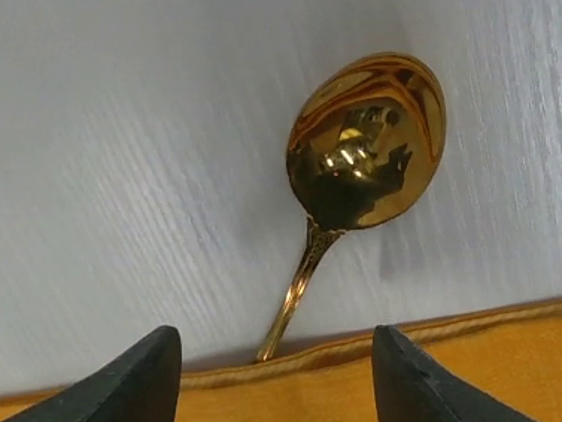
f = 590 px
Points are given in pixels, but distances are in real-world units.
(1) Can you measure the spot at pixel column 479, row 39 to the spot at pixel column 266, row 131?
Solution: ~2.1 inches
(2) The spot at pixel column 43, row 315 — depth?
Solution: ~7.2 inches
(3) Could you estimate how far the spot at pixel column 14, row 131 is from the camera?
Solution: ~6.2 inches
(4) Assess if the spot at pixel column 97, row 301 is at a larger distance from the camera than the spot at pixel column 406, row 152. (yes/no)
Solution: yes
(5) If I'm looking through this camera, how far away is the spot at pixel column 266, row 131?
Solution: ~5.7 inches
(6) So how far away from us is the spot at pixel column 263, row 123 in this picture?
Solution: ~5.6 inches
